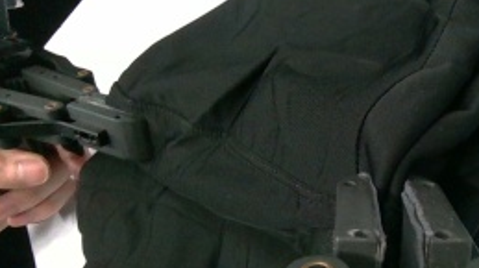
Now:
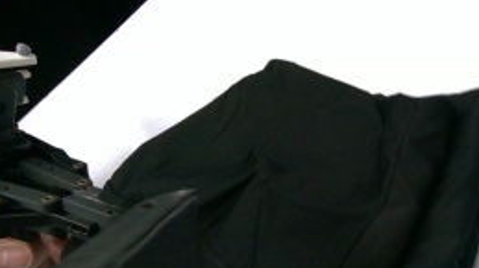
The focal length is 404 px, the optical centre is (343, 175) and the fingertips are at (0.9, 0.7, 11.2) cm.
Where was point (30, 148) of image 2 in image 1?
[31, 56]
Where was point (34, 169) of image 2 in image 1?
[37, 77]
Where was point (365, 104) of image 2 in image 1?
out of view
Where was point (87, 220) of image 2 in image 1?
[95, 127]
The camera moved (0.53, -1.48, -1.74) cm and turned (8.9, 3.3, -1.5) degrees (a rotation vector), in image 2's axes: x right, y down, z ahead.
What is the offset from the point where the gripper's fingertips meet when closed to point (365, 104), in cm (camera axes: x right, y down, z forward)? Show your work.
In image 1: out of view, so can't triangulate
Estimated depth ≈ 20.6 cm
Right of the camera = (x − centre x) × depth ÷ focal length = (365 − 343) × 20.6 ÷ 404 = 1.1 cm
Down from the camera = (y − centre y) × depth ÷ focal length = (104 − 175) × 20.6 ÷ 404 = -3.6 cm
Offset = (right, down, depth) − fingertips = (1.1, -3.6, 20.6) − (0.9, 0.7, 11.2) = (0.2, -4.3, 9.4) cm
Between the fingers? no
